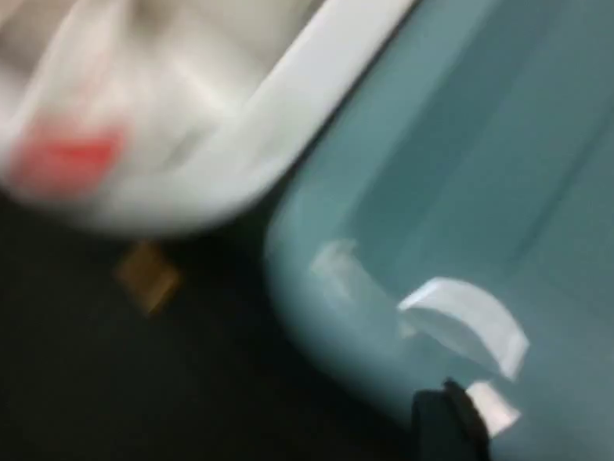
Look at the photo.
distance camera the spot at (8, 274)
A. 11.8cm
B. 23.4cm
B. 23.4cm

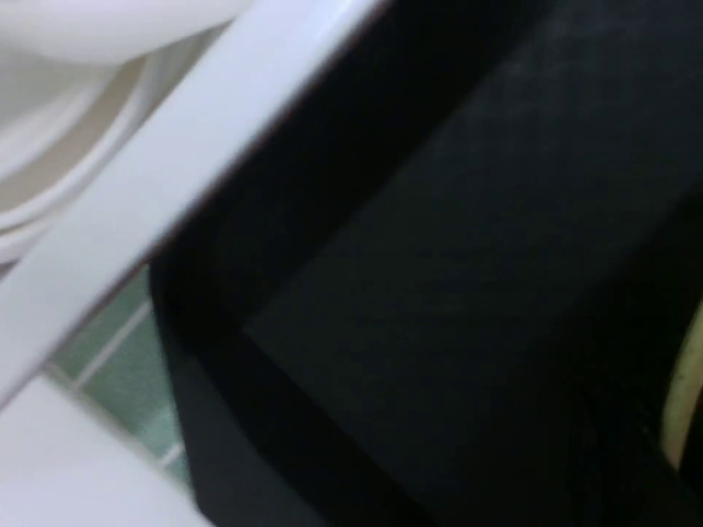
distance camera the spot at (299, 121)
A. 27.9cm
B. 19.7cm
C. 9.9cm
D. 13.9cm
B. 19.7cm

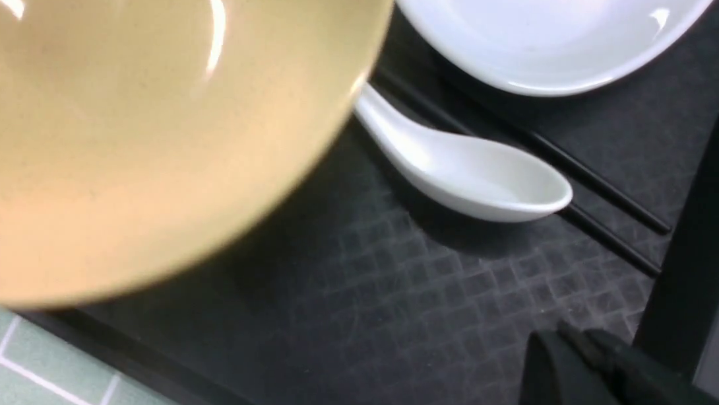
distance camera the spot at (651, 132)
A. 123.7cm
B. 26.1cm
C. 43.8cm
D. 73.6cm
B. 26.1cm

